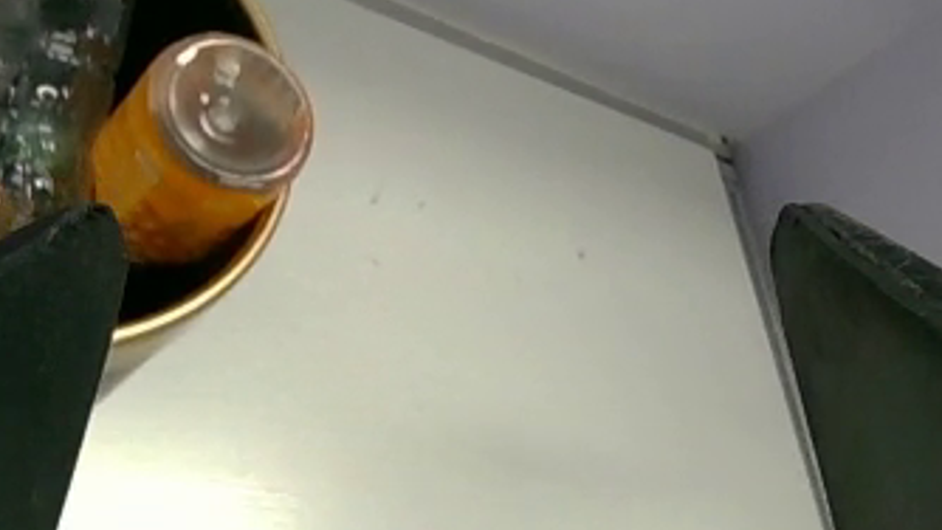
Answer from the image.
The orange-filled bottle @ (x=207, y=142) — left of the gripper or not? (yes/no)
yes
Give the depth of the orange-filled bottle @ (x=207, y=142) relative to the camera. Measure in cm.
approximately 36.2 centimetres
